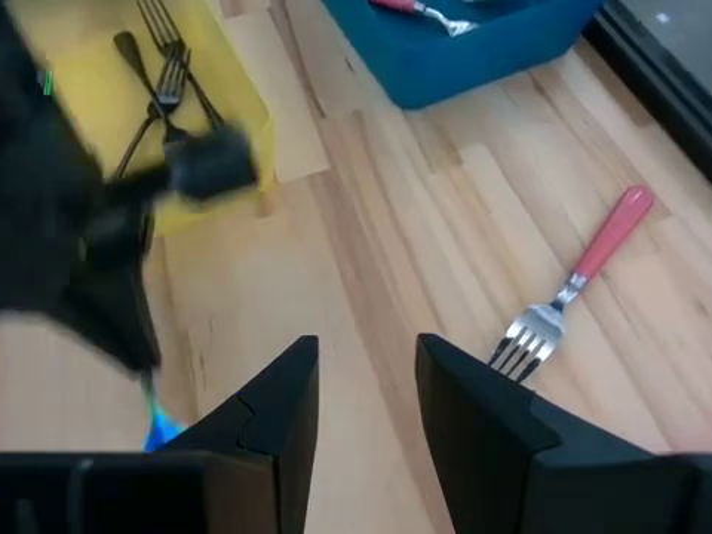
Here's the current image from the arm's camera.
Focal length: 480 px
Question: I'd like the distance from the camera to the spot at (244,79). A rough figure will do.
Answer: Maybe 0.36 metres.

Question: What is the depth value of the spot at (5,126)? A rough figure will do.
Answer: The depth is 0.15 metres.

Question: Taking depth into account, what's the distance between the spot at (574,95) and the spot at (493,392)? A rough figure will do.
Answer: Straight line: 0.39 metres.

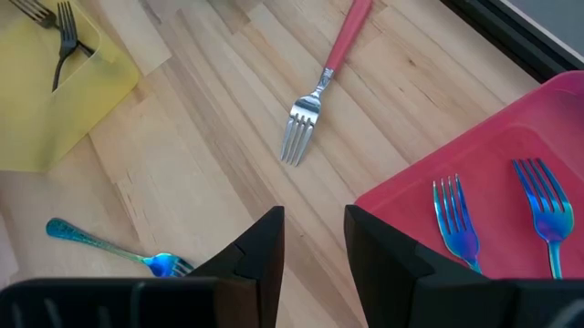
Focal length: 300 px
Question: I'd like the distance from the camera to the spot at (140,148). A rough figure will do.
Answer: Maybe 0.32 metres.

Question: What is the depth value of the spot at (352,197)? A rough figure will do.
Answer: The depth is 0.26 metres.

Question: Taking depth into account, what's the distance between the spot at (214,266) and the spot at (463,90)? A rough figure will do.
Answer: Straight line: 0.28 metres.

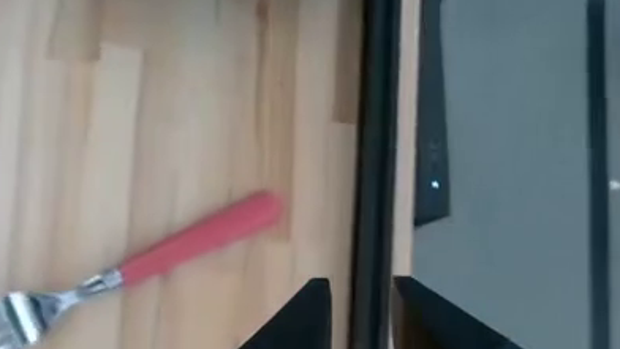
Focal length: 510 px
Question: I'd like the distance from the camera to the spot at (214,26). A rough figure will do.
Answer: Maybe 0.31 metres.

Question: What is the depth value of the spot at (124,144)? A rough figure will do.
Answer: The depth is 0.29 metres.

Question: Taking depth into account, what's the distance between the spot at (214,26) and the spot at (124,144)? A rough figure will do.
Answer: Straight line: 0.09 metres.

